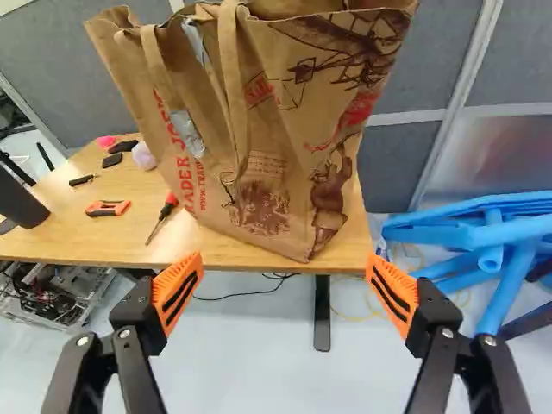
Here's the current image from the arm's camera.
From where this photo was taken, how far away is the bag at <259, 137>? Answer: 26.1 centimetres.
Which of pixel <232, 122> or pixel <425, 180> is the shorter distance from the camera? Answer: Pixel <232, 122>.
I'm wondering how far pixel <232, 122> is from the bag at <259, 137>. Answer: 4.6 centimetres.
